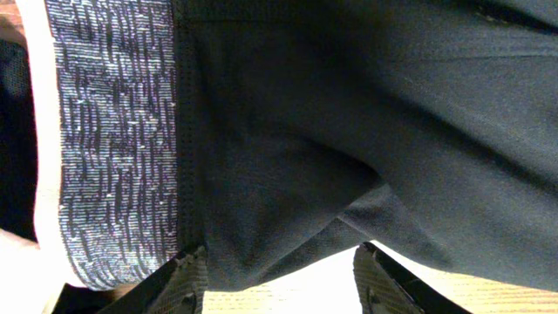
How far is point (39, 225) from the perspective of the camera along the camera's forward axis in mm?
91

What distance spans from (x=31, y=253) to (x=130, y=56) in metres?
0.075

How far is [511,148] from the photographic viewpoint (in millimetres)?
118

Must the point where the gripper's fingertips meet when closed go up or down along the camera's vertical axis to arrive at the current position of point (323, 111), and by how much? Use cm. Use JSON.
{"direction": "up", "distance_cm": 5.2}

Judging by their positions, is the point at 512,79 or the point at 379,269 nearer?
the point at 379,269

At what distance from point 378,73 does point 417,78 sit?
0.016 metres

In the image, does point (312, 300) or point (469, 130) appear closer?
point (469, 130)

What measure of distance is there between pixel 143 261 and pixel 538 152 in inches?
6.45

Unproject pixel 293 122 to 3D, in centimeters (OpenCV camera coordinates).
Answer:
(0.5, -1.4, 11.4)

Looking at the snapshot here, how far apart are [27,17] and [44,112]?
0.030 meters

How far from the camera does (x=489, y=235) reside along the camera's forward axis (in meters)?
0.121

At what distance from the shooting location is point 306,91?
113 mm

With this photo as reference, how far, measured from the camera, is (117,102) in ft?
0.313

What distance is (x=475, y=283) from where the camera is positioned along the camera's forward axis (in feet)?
0.491

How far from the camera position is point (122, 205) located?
0.097 meters

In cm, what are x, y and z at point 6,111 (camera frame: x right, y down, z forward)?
(-11.5, -1.9, 11.7)

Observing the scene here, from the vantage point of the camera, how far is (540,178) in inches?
4.72

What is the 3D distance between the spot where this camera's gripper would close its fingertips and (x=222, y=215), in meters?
0.030

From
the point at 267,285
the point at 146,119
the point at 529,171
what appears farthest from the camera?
the point at 267,285

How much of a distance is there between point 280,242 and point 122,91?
81 mm

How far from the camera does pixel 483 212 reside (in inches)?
4.67

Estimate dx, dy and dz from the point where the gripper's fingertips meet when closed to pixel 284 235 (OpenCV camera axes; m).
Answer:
(0.002, -0.002, 0.019)

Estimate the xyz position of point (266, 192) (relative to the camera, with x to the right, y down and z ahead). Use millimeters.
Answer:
(-6, 14, 115)

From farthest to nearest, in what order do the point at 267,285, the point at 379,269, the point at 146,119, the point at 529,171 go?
the point at 267,285 → the point at 529,171 → the point at 146,119 → the point at 379,269

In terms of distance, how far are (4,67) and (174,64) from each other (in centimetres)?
7.9

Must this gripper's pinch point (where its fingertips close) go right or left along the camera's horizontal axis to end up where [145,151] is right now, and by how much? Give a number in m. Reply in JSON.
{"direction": "left", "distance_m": 0.047}

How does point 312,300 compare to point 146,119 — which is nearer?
point 146,119
